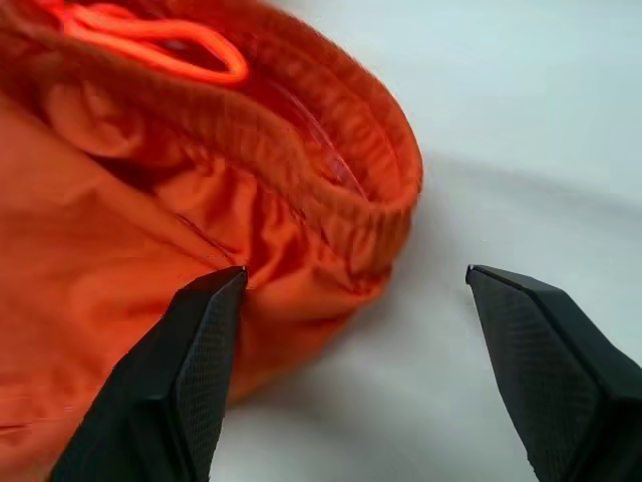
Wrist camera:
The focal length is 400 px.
[request] How far away from the viewer does the point at <112, 328> sit, in cm?
[reply] 10.2
[request] What is the depth value of the point at <184, 268>, in cm?
[reply] 11.1
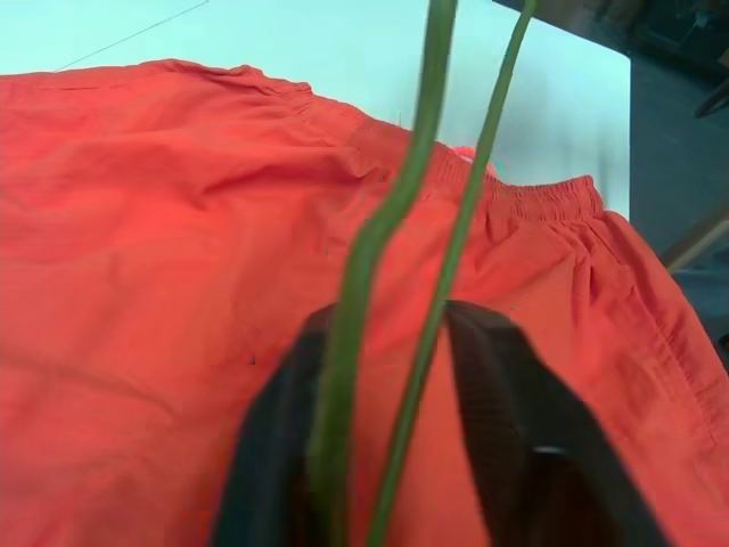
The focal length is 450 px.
[request] How far away from the viewer does the point at <199, 410> sit, in cm?
[reply] 15.4
[request] What is the depth value of the point at <206, 366>, in cm?
[reply] 16.4
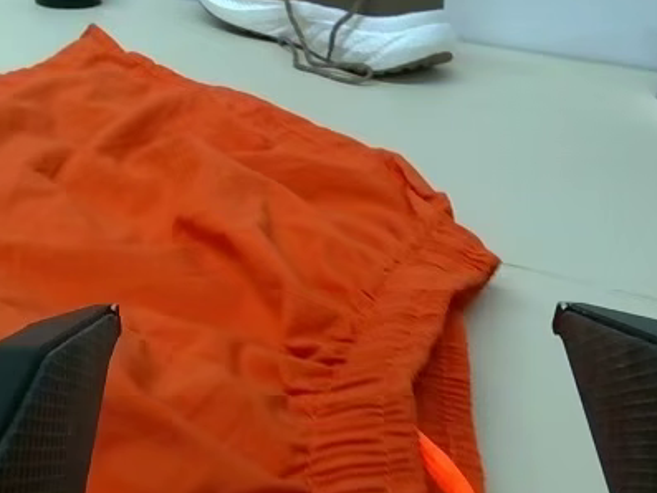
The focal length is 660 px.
[request] How far away from the viewer does the point at <55, 42> sit, in cm?
[reply] 49.7
[request] What is the depth value of the point at <422, 429>, in cm?
[reply] 18.9
